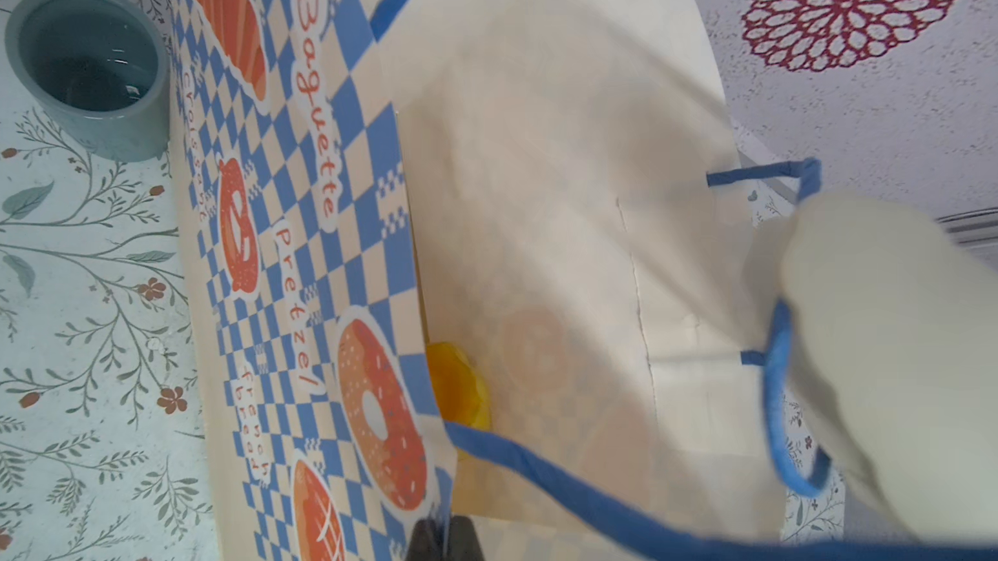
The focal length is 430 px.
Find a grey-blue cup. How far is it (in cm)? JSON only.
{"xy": [85, 47], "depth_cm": 28.7}
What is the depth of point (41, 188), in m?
0.298
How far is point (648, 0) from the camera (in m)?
0.170
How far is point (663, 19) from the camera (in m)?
0.176
